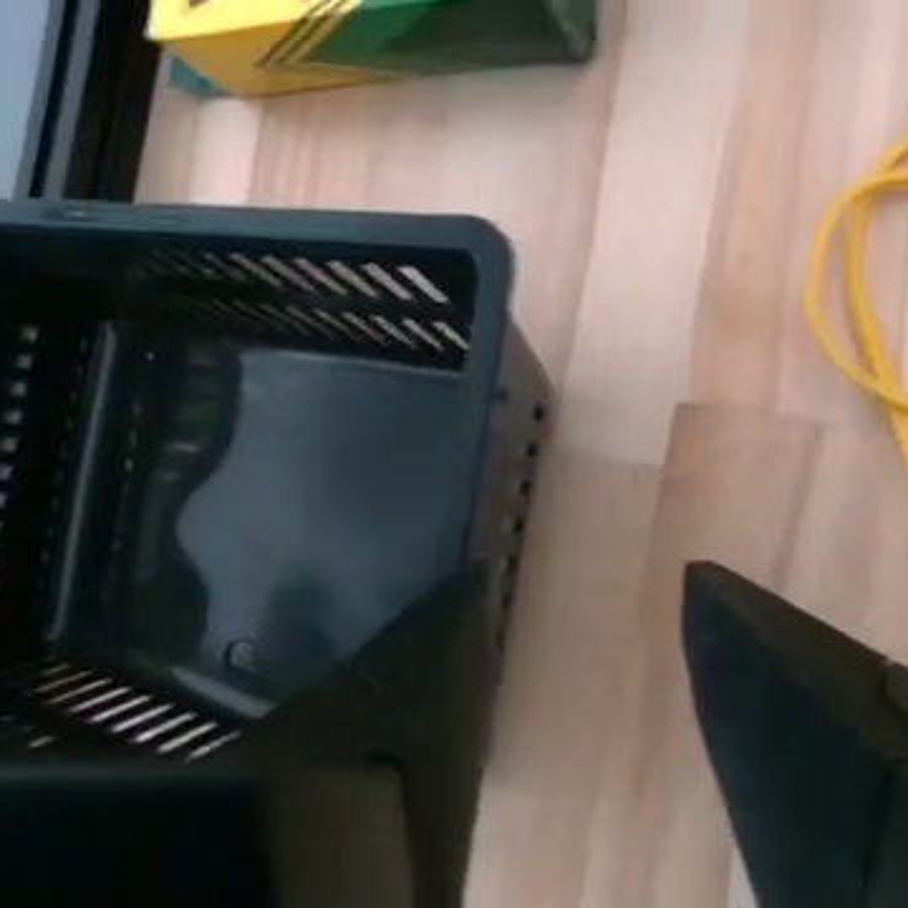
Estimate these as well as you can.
the box at x=268, y=46 approach depth from the gripper tips = 4.0 inches.
distance from fingertips to the basket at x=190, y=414 = 5.5 inches.
